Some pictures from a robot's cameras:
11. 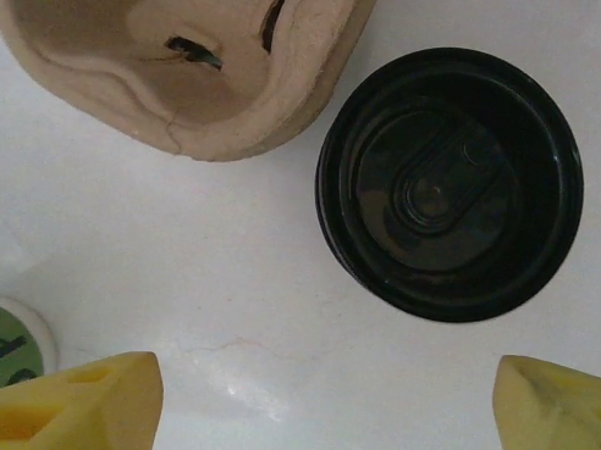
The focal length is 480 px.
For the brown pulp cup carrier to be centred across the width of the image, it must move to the right.
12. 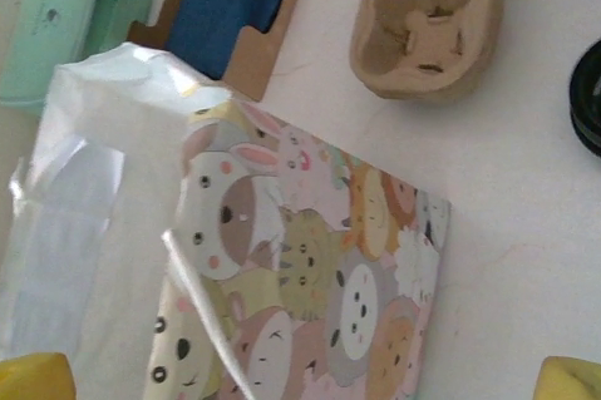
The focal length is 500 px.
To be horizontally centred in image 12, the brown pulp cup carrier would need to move left.
